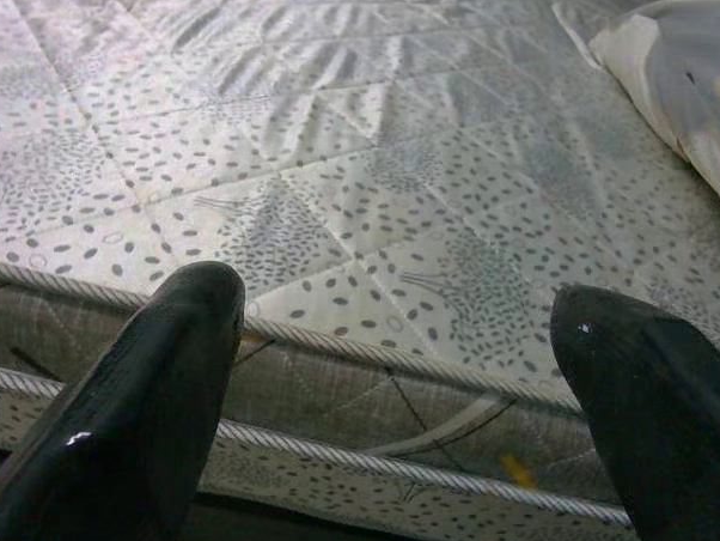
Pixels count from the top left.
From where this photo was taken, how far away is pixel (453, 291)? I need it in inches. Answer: 12.2 inches
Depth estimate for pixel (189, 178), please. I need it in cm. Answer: 34.1 centimetres
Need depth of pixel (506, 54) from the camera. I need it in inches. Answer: 24.2 inches
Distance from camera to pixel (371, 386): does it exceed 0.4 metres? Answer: No
